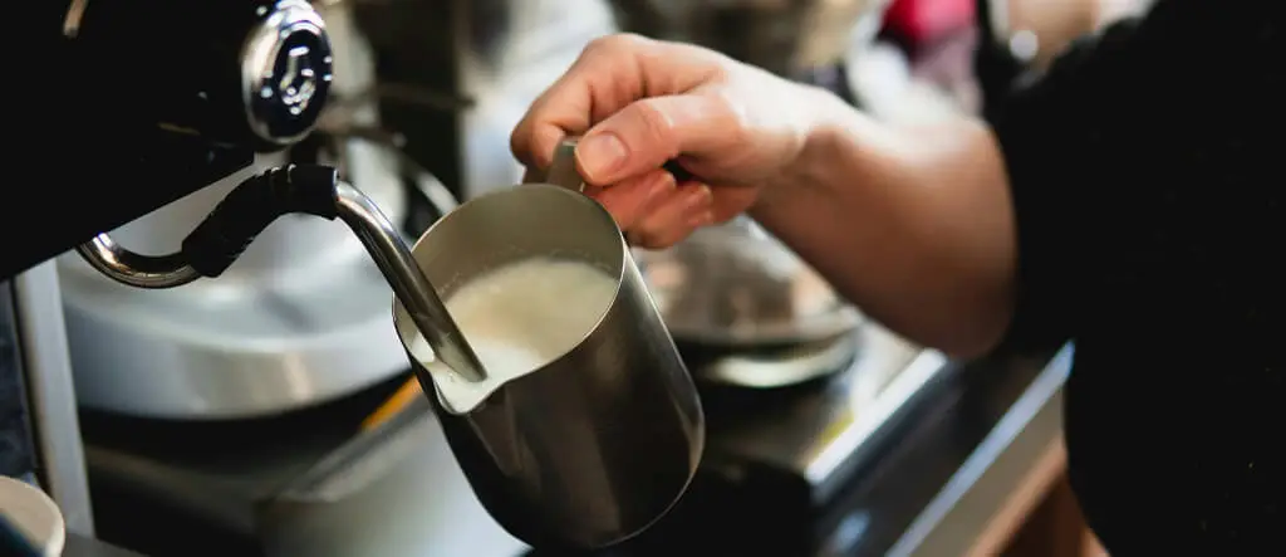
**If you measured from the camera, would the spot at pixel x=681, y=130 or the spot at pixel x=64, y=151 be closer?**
spot at pixel x=64, y=151

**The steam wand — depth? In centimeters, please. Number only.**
73.6

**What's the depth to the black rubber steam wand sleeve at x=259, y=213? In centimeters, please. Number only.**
73.7

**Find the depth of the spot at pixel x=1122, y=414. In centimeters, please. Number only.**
107.8

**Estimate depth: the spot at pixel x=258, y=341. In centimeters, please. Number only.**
100.5

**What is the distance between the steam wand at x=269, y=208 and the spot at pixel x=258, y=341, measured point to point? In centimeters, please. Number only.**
28.1

